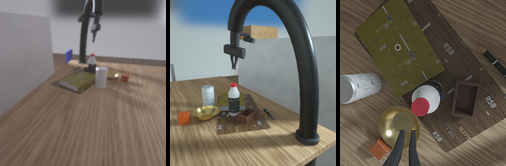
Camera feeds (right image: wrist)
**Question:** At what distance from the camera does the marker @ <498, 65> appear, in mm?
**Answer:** 320 mm

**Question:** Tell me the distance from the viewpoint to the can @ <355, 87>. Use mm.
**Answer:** 292 mm

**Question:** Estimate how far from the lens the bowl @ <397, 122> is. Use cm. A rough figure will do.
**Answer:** 41 cm

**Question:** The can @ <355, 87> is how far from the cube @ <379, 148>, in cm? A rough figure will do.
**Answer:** 21 cm

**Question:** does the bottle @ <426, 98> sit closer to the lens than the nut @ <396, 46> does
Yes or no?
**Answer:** yes

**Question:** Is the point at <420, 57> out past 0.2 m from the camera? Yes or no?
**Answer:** yes

